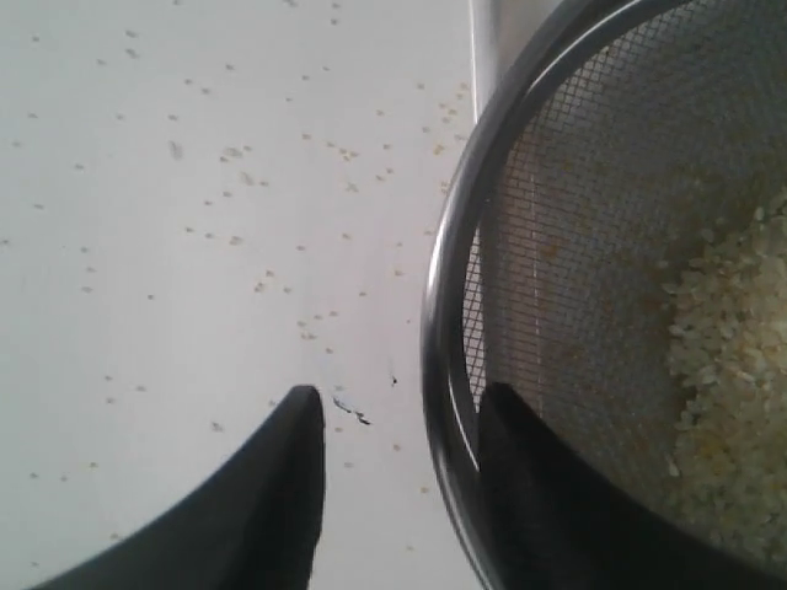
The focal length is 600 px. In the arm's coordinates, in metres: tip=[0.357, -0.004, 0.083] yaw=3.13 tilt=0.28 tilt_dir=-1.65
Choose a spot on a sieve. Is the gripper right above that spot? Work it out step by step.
Sieve: pixel (632, 129)
Spot straight below the gripper: (393, 352)
Offset right in the image ≈ 0.070 m
Offset up in the image ≈ 0.068 m
Image right, in the arm's axes = (cos(yaw), sin(yaw)) = (cos(3.13), sin(3.13)) = (-1.000, 0.012)
Image up, in the arm's axes = (-sin(yaw), cos(yaw)) = (-0.012, -1.000)
Move = offset right * image right + offset up * image up = 0.070 * (-1.000, 0.012) + 0.068 * (-0.012, -1.000) = (-0.071, -0.067) m
Goal = tip + move = (0.357, -0.004) + (-0.071, -0.067) = (0.286, -0.071) m
Length of the move = sqrt((-0.071)^2 + (-0.067)^2) = 0.098 m
Lined up (within 0.02 m)? 0.098 >= 0.02, so no
